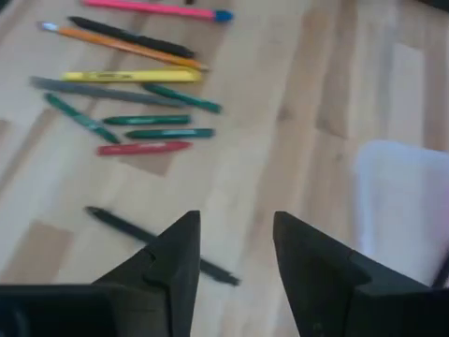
**Suppose a haze effect is added that grows stronger toward the bottom of the picture; which of the dark pen at column 211, row 270 or the green pen at column 82, row 120 looks hazier?
Options: the green pen | the dark pen**
the dark pen

**Suppose the dark pen at column 211, row 270 and the green pen at column 82, row 120 swapped spots. In the image, which side of the dark pen at column 211, row 270 would the green pen at column 82, row 120 then be on: left or right?
Options: left | right**
right

**Suppose the picture is mirrored left-to-right. Is the green pen at column 82, row 120 then to the left or right of the dark pen at column 211, row 270?
Options: left | right**
right

